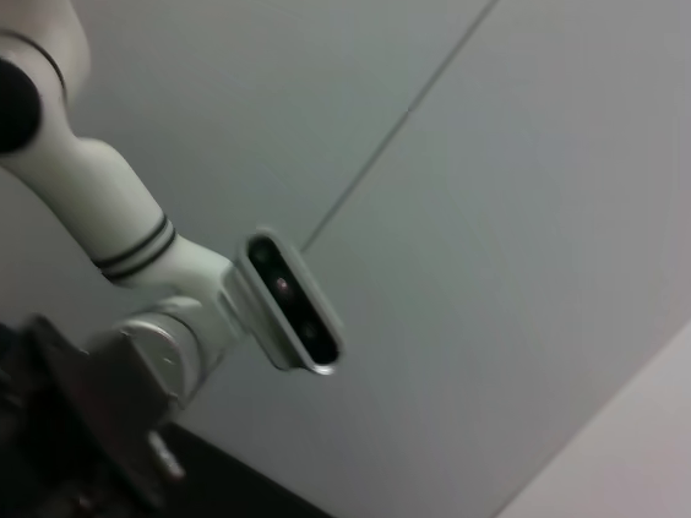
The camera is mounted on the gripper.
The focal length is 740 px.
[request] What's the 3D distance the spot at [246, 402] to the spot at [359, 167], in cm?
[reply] roughly 31.5 centimetres
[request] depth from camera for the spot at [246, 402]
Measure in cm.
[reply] roughly 87.8 centimetres
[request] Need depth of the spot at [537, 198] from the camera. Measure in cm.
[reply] roughly 78.0 centimetres
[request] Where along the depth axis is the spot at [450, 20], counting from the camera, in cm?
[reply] roughly 71.4 centimetres
